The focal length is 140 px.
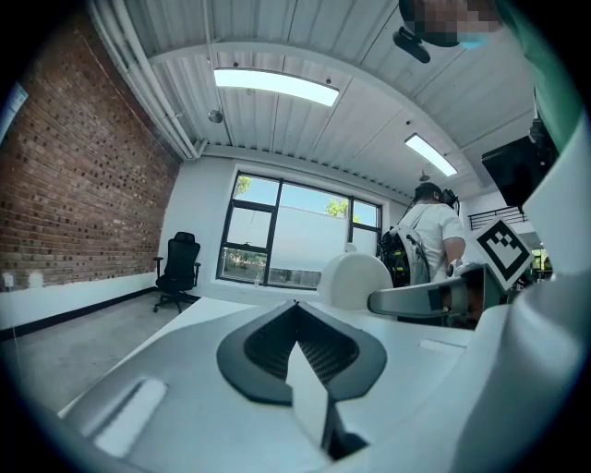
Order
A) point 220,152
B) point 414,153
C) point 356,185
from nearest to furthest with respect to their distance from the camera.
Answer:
point 414,153, point 220,152, point 356,185

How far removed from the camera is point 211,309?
0.55 metres

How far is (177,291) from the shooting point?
1470 millimetres

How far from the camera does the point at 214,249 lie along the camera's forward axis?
2.17 m

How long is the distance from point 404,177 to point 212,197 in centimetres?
379.4

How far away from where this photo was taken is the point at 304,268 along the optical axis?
268.9 cm

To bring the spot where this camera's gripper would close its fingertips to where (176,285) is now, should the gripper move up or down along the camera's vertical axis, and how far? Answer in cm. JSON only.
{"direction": "down", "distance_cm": 60.8}

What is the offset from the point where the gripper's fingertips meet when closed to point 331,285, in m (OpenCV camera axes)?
(0.038, 0.005, 0.047)

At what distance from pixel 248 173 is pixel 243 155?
40.8cm

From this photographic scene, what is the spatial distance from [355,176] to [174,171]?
359.3cm

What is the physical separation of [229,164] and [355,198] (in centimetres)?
282.4

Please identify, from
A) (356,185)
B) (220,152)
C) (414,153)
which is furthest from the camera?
(356,185)

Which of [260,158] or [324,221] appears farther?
[324,221]

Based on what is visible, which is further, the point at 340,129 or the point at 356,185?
the point at 356,185

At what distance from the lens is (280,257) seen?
2618 mm

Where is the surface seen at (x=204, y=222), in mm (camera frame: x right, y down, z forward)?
(-1528, -235, 2165)

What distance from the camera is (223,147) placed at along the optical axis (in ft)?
7.29

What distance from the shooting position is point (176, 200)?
2.06 m

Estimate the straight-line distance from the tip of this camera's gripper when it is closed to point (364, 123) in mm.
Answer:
2258

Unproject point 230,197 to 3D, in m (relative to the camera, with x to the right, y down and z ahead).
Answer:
(-1.191, -0.731, 2.465)

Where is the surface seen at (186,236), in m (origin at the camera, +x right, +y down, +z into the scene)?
(-1.662, 0.019, 1.877)

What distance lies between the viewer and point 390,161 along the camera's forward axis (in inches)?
79.53

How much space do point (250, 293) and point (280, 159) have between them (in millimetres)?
2460

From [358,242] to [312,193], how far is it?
1.52m

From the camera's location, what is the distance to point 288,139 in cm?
201.4

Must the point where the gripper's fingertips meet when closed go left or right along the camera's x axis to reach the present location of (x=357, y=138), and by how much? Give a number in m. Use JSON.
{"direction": "right", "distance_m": 0.960}

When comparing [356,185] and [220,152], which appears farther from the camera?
[356,185]
